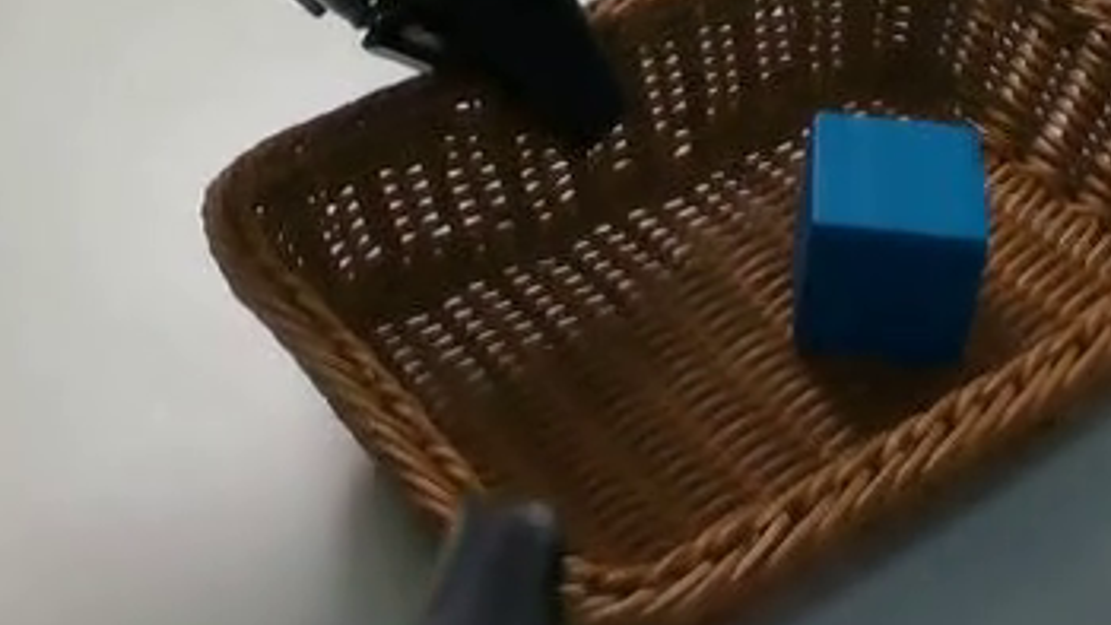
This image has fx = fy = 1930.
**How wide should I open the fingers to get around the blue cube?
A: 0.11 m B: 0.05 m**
B

